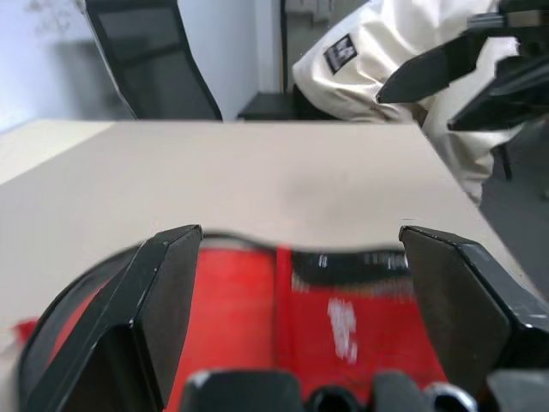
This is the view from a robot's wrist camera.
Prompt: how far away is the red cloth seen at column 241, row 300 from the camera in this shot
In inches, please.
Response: 9.7 in, roughly.

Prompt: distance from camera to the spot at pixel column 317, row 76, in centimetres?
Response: Close to 87.6 cm.

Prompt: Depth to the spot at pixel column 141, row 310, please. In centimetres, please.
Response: Somewhere near 6.0 cm.

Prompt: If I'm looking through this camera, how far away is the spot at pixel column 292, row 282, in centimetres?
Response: It's roughly 25.2 cm from the lens.

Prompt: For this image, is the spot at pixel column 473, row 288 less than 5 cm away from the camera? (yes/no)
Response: no

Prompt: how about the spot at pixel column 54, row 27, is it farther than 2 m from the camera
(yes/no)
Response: no

